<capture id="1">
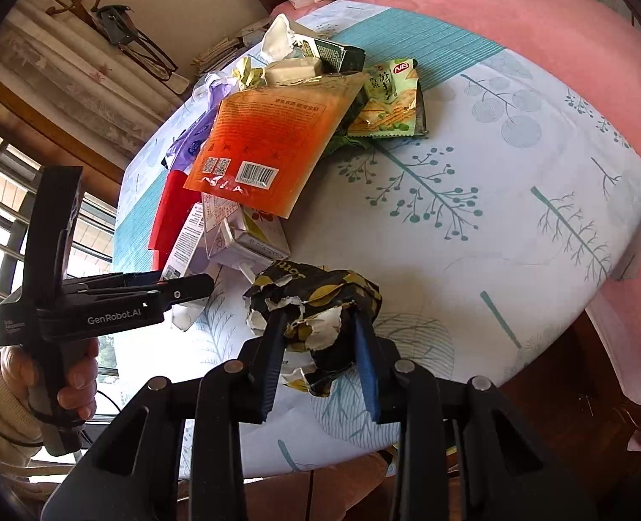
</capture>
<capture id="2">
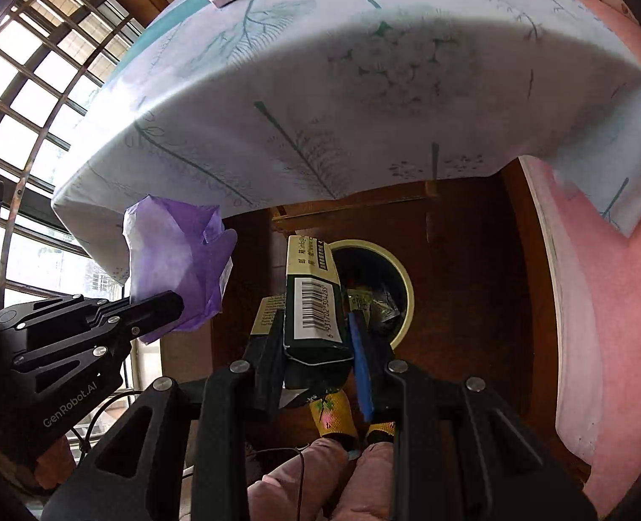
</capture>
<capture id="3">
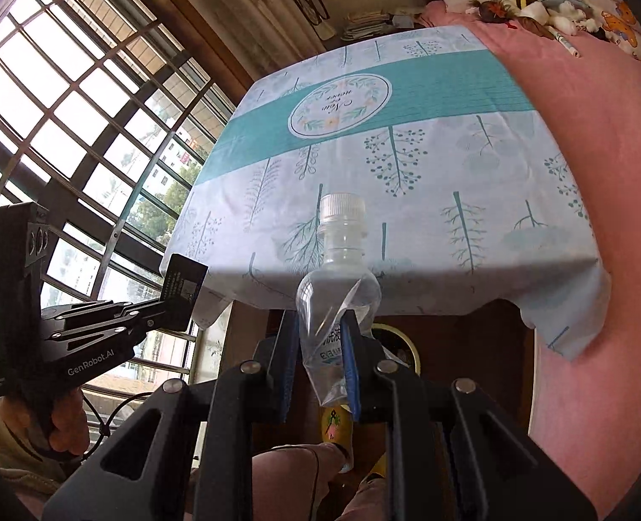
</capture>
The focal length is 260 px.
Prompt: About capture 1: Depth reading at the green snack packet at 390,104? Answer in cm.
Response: 17.3 centimetres

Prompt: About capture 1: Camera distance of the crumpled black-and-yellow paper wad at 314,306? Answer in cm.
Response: 11.9 centimetres

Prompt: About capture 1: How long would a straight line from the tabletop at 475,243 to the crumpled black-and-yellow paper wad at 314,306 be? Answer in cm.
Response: 10.8 centimetres

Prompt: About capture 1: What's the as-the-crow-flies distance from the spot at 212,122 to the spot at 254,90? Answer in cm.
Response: 10.5 centimetres

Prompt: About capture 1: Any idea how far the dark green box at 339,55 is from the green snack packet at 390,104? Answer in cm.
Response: 7.8 centimetres

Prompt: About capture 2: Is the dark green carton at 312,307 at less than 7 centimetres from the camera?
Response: no

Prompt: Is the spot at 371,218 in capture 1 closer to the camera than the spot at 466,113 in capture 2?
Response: no

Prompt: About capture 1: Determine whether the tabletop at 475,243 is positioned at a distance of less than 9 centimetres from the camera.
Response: no

